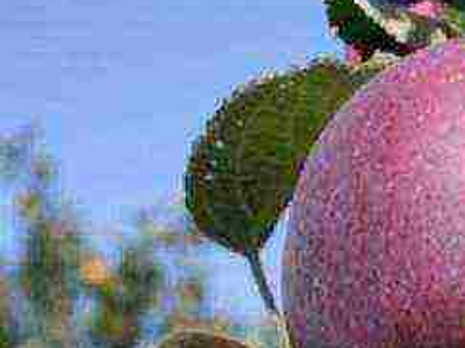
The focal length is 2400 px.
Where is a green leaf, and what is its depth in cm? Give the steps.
Location: (263, 150)
Endpoints: (201, 232), (330, 60)
Size in pixels = √((330 - 201)² + (232 - 60)²) = 215 px
Actual size ≈ 3.8 cm
Depth = focal length · actual size / size in pixels = 2400 · 3.8 / 215 = 42.4 cm
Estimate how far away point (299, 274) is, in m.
0.372
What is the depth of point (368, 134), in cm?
36.8
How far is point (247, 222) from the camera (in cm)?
45.4
